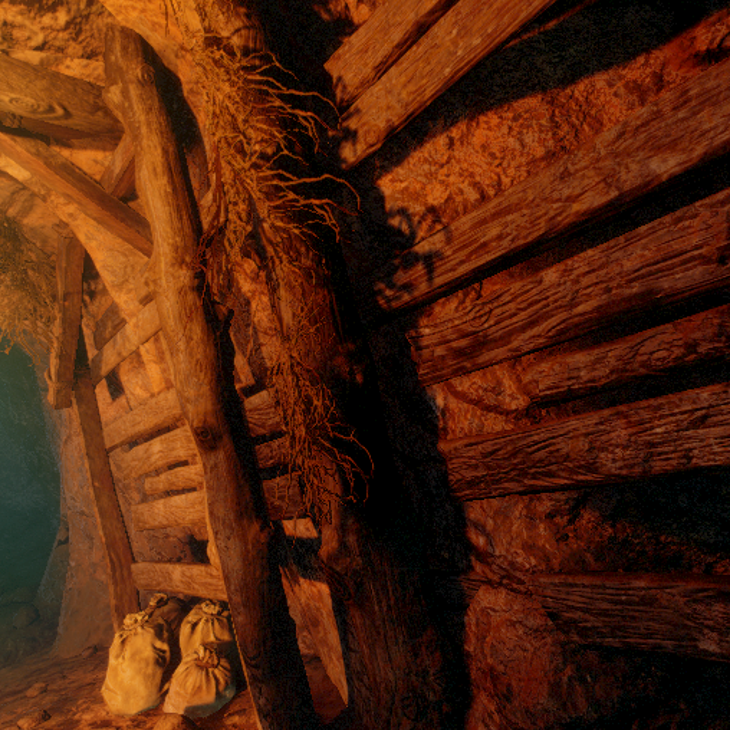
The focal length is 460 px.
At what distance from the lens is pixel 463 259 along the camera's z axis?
172 cm

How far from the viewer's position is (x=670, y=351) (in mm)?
1320

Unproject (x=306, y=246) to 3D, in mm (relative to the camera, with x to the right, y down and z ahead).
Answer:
(-243, -495, 1935)

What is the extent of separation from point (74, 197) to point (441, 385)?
3.08m

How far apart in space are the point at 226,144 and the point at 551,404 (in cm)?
175

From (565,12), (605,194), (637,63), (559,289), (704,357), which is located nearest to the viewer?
(704,357)

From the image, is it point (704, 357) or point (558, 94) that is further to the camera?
point (558, 94)

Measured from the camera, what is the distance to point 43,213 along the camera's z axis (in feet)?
13.3

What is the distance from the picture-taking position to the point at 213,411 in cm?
261

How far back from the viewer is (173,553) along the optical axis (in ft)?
16.6

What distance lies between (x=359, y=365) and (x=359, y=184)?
0.94m

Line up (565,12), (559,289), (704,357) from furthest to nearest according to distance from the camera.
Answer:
(565,12), (559,289), (704,357)

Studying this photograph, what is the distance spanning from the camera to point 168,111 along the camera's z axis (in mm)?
2960

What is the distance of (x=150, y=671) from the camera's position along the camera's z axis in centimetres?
361

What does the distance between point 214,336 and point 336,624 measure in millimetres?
2041

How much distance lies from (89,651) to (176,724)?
2.83 meters

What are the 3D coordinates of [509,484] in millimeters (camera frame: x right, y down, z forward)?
(534, 445, 1690)

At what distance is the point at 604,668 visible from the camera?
153 centimetres

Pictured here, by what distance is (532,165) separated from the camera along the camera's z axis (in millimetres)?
1714

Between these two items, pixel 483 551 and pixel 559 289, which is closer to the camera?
pixel 559 289

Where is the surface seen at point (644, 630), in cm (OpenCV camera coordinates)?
(86, 82, 140)

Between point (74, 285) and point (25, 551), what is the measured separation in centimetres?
739

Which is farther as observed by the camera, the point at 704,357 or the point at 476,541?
the point at 476,541
